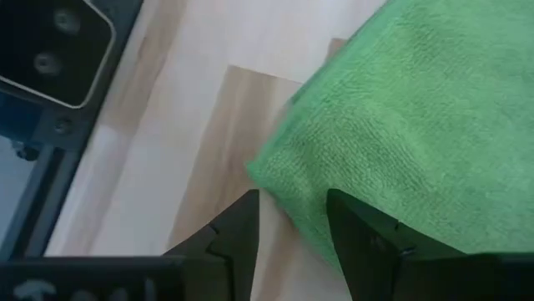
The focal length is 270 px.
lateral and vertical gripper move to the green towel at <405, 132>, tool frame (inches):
1.8 right, 0.9 up
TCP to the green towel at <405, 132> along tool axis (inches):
0.5
